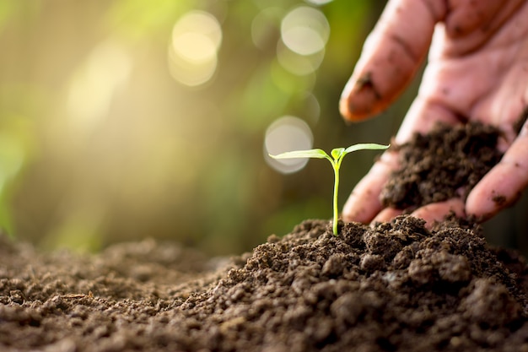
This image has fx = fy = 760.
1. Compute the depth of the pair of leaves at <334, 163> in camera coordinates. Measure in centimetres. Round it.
34cm
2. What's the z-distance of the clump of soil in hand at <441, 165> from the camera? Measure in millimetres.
401mm
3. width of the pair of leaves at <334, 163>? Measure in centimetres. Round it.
5cm
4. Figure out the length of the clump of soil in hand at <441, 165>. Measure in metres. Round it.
0.07m
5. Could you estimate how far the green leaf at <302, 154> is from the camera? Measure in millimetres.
323mm
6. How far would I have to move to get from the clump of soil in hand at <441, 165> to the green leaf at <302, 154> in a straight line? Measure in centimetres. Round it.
11cm
